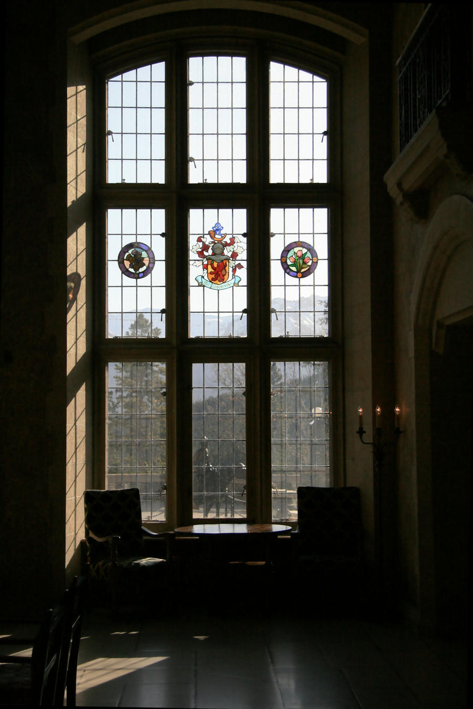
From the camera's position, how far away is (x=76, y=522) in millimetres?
6812

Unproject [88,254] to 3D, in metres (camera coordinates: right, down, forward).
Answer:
(-1.57, -1.06, 7.35)

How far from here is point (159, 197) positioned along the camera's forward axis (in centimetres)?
760

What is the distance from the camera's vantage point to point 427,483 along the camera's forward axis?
5.79m

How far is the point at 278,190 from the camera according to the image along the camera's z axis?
763 centimetres

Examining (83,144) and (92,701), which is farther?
(83,144)

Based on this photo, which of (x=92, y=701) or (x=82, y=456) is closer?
(x=92, y=701)

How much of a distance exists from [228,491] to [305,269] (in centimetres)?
254

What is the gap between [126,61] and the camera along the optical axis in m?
7.63

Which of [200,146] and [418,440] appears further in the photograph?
[200,146]

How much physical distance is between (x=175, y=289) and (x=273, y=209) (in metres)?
1.40

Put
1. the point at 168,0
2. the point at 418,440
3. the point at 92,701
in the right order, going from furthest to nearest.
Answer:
the point at 168,0
the point at 418,440
the point at 92,701

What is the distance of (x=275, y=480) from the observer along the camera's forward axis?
743cm

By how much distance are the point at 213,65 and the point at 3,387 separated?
417cm

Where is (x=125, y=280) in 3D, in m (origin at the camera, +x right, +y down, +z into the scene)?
(-1.21, -0.80, 7.58)

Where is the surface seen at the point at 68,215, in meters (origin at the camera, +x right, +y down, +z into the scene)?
(-1.64, -1.36, 6.80)

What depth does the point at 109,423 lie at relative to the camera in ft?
24.4

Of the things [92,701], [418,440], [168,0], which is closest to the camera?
[92,701]

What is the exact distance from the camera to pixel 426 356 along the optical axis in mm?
5883

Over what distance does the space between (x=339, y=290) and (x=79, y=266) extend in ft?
9.11

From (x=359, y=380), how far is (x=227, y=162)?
9.27ft

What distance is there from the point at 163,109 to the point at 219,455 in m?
3.84

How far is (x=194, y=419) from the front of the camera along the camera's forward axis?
24.6 feet
